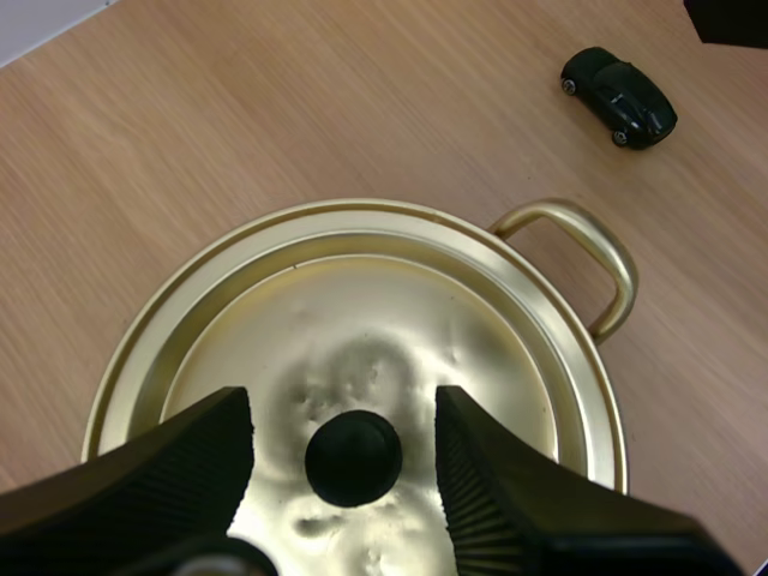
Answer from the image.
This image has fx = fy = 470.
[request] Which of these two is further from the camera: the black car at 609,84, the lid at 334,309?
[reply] The black car
